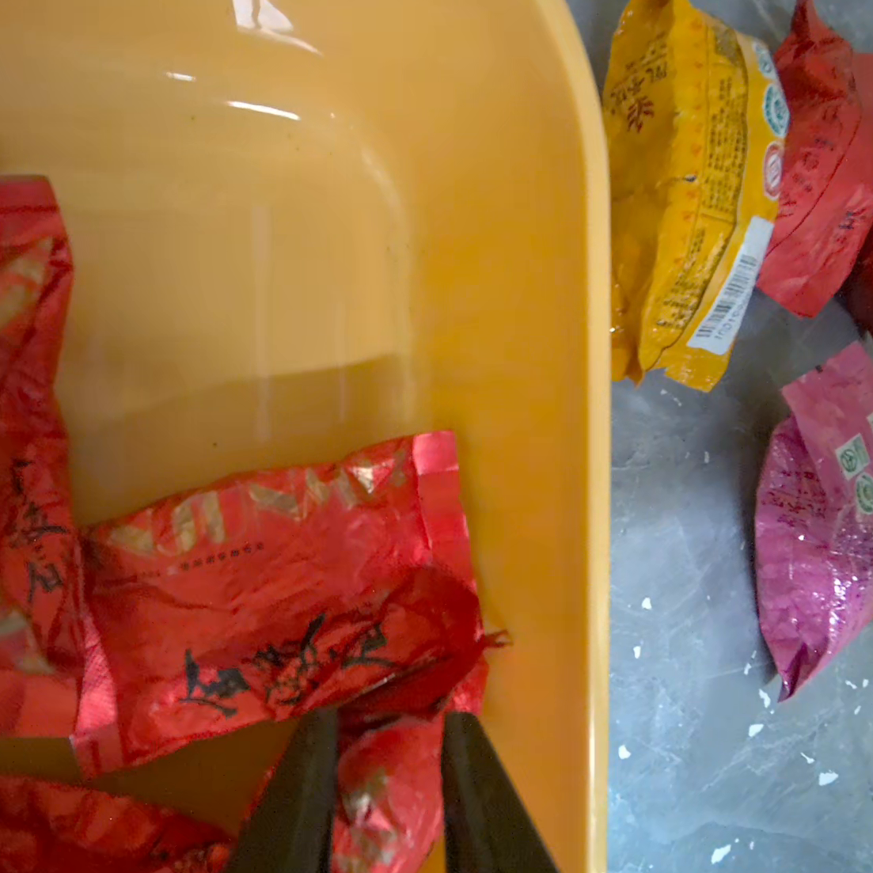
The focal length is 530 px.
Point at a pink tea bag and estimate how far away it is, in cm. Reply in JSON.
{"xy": [833, 467], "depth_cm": 19.0}
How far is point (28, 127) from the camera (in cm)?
11.6
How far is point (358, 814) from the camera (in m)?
0.098
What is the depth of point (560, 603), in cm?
11.3
